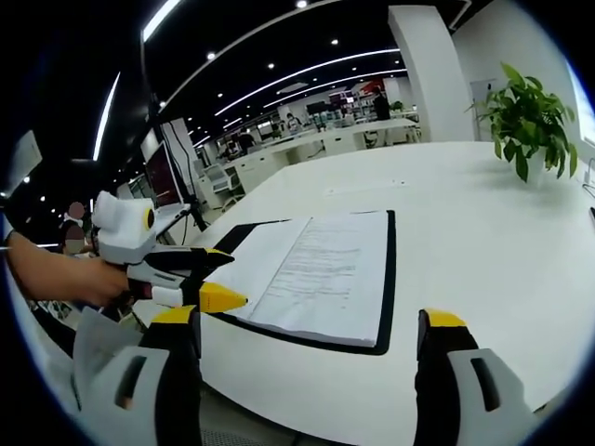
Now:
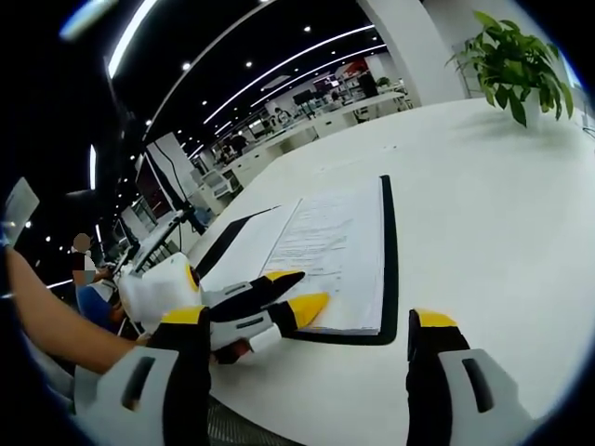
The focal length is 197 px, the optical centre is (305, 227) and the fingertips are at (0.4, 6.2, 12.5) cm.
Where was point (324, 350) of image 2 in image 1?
[327, 356]
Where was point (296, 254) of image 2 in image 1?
[305, 269]
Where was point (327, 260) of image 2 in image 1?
[336, 281]
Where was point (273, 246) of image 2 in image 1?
[283, 259]
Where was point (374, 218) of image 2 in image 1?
[380, 252]
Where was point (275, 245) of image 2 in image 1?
[285, 259]
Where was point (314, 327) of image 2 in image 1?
[321, 336]
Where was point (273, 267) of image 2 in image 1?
[283, 278]
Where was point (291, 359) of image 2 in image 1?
[297, 361]
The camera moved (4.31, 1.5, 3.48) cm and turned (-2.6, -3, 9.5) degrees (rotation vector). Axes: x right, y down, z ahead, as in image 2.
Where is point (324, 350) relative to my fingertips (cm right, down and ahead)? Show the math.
Same point in image 1: (327, 356)
Lens distortion: too large to triangulate
Depth by eye: about 16.3 cm
Right of the camera: about 1.9 cm
Down from the camera: about 12.0 cm
Offset = (right, down, depth) - fingertips = (1.9, 12.0, 16.3) - (0.4, 6.2, 12.5) = (1.5, 5.8, 3.8) cm
Between the fingers? no
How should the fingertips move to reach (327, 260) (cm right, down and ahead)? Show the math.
Same point in image 1: (336, 281)
Lens distortion: small
With the camera's turn undone = (336, 281) rotated by (2.6, 3, -9.5) degrees = (354, 265)
Disparity in x = 354 - 327 = 27 px
Pixels from centre = 354 - 305 = 49 px
Depth = (focal length * move right - pixels from centre * move ahead) / disparity = (197 * 4.31 - 49 * 3.48) / 27 = (849.07 - 170.52) / 27 = 678.55 / 27 = 25.1 cm
Right of the camera = (x - centre x) * depth / focal length = (327 - 305) * 25.1 / 197 = 2.8 cm
Down from the camera = (y - centre y) * depth / focal length = (260 - 227) * 25.1 / 197 = 4.2 cm
Offset = (right, down, depth) - fingertips = (2.8, 4.2, 25.1) - (0.4, 6.2, 12.5) = (2.4, -2.0, 12.6) cm
Between the fingers? no
